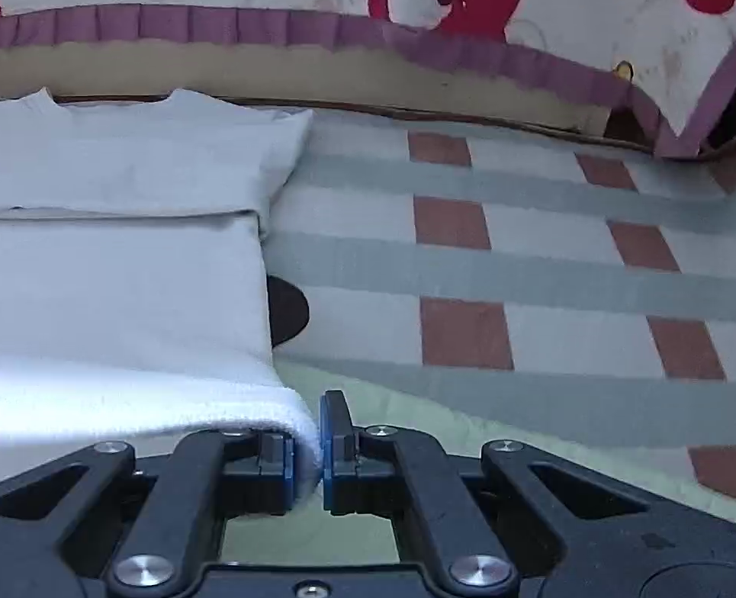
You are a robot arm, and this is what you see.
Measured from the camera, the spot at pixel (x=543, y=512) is 3 inches away.
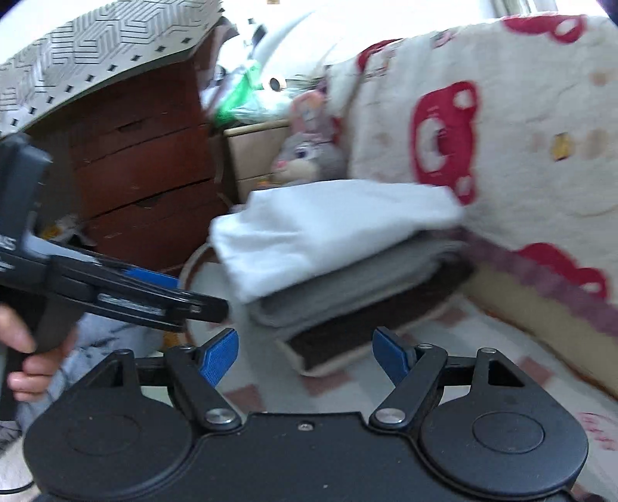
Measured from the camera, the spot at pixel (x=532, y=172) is 13 inches away.
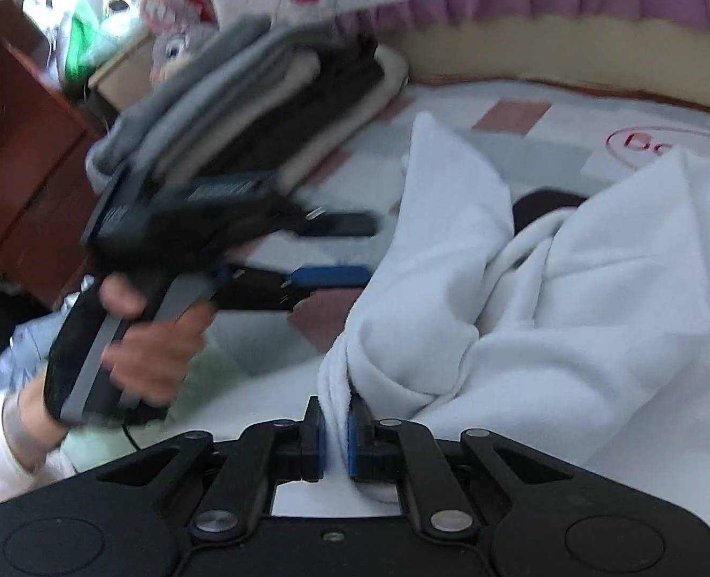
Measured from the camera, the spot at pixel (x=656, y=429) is 6 inches away.
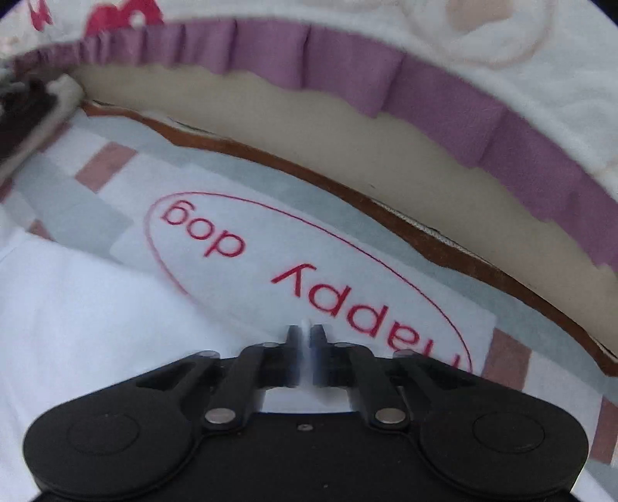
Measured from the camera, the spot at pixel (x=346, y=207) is 9 inches away.
